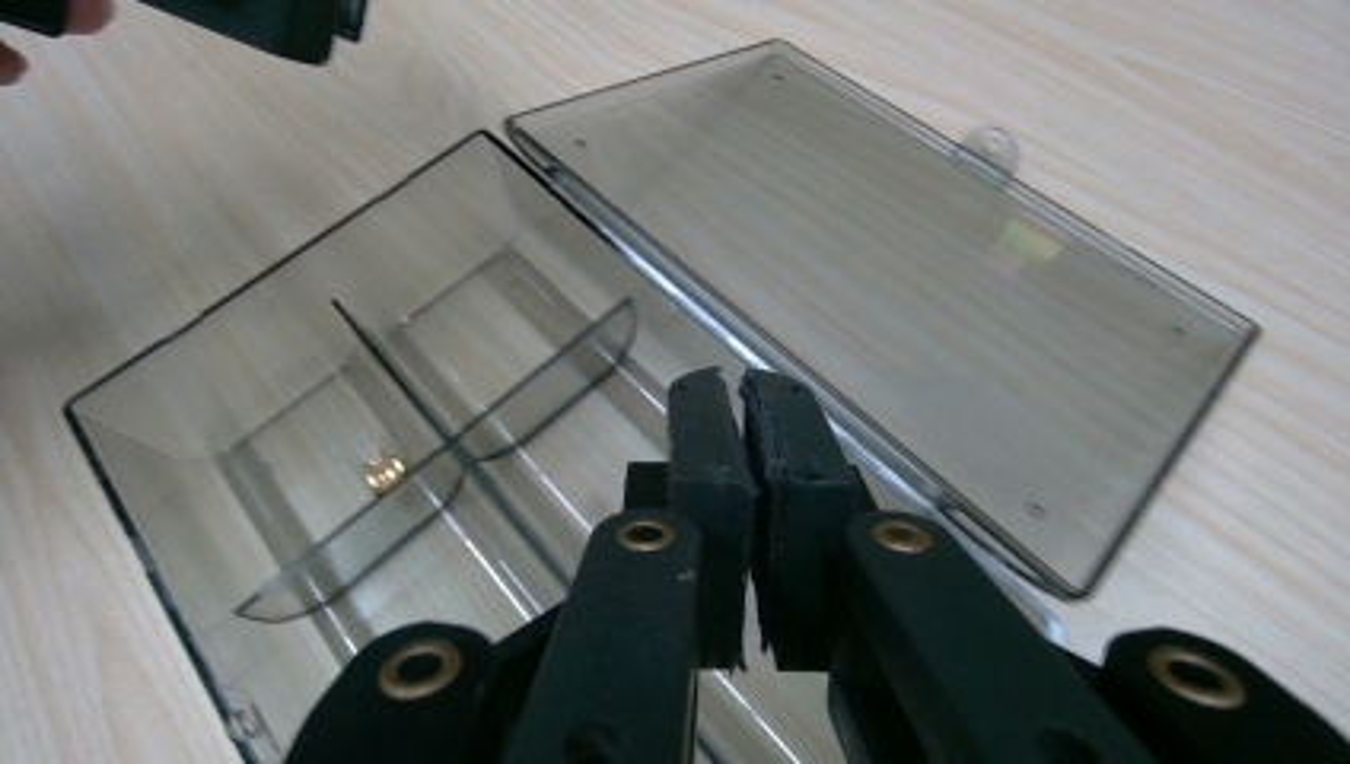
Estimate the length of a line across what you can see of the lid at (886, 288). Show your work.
Physical size ≈ 22.1 cm
Edge pixels: (583, 95), (1166, 466)
Size in pixels = √((1166 − 583)² + (466 − 95)²) = 691 px
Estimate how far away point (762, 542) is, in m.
0.077
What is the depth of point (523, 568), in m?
0.177
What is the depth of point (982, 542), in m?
0.122
